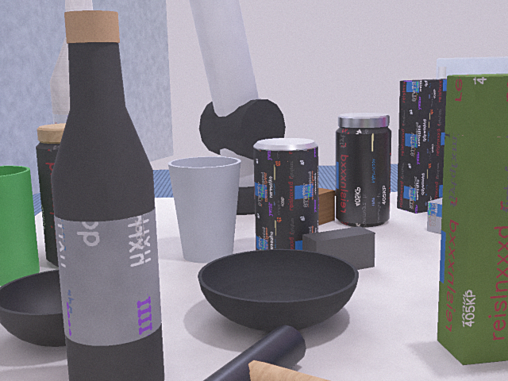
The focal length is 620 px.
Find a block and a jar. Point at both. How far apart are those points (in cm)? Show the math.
Block: at (344, 245), depth ≈ 59.9 cm
Jar: at (363, 169), depth ≈ 74.6 cm
Gap across the image ≈ 8.9 cm
Depth gap = 74.6 - 59.9 = 14.7 cm
Straight-line distance = sqrt(gap across the image^2 + depth gap^2) = sqrt(8.9^2 + 14.7^2) = 17.2 cm
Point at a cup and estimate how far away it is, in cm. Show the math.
Position in the image: (205, 205)
Edge pixels: (175, 209), (236, 209)
Apparent size = 236 - 175 = 61 px
Physical size ≈ 6.2 cm
Depth = focal length * physical size / apparent size = 620 * 6.2 / 61 = 63.0 cm
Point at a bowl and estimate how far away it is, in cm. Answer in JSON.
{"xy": [278, 284], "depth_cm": 54.3}
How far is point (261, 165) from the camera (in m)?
0.616
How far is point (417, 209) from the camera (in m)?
0.826
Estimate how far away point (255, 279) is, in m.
0.544
